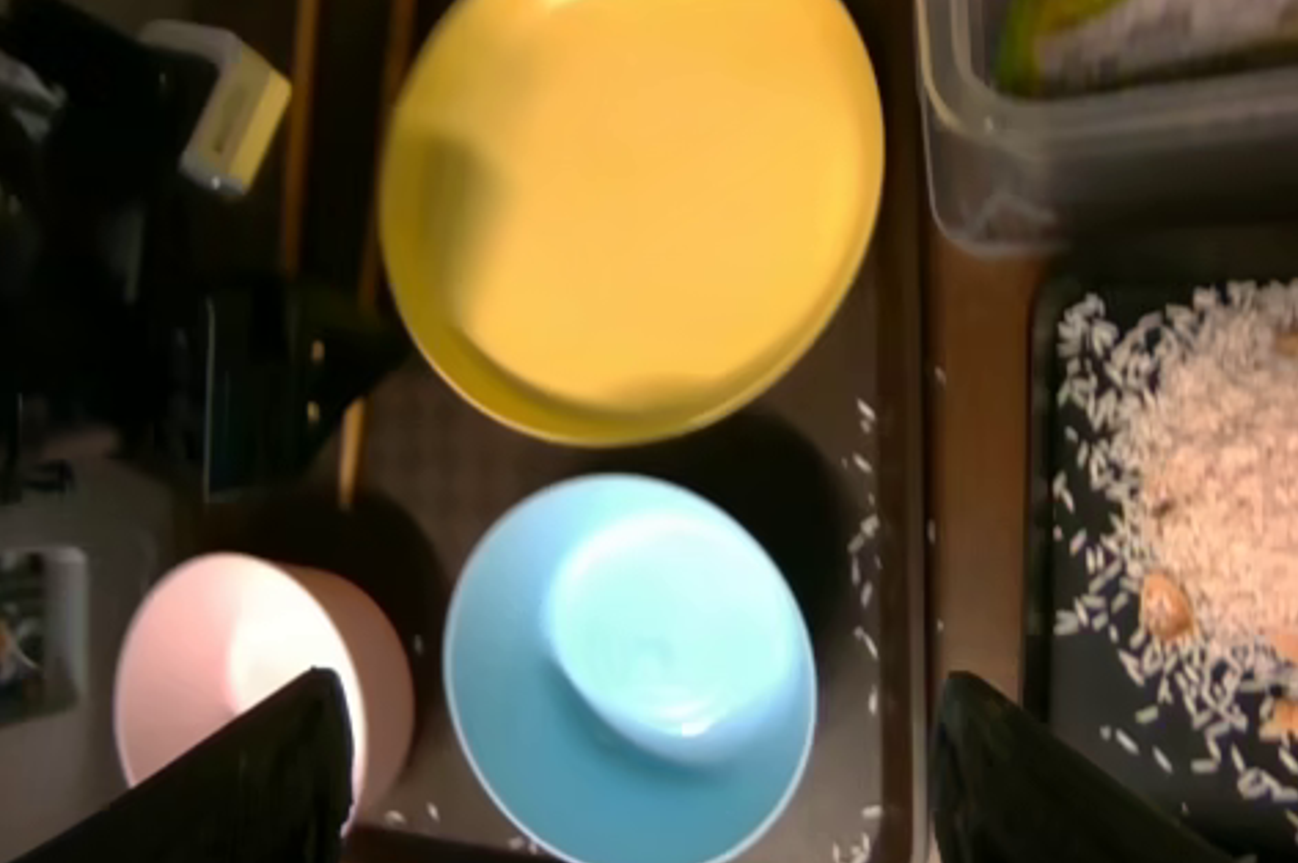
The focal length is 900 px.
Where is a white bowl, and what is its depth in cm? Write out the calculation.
Location: (243, 619)
Endpoints: (120, 664), (411, 692)
Span in pixels = √((411 - 120)² + (692 - 664)²) = 292 px
Real span ≈ 11.4 cm
Distance from the camera = focal length × real span / span in pixels = 900 × 11.4 / 292 = 35.1 cm
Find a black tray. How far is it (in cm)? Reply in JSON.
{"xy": [807, 468], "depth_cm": 29.4}
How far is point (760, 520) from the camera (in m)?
0.300
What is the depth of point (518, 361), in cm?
33.5
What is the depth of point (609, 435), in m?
0.309
